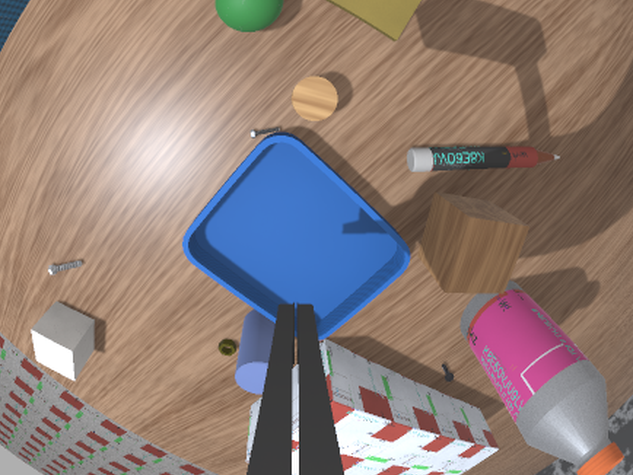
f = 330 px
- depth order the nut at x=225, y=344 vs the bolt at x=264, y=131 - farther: the nut
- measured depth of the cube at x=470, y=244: 17.4 cm
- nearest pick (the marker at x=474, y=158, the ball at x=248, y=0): the ball
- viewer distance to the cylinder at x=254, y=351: 19.3 cm
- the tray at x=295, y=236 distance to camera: 21.2 cm
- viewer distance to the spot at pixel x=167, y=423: 29.8 cm
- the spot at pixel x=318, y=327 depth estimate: 23.6 cm
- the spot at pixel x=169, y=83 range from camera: 16.7 cm
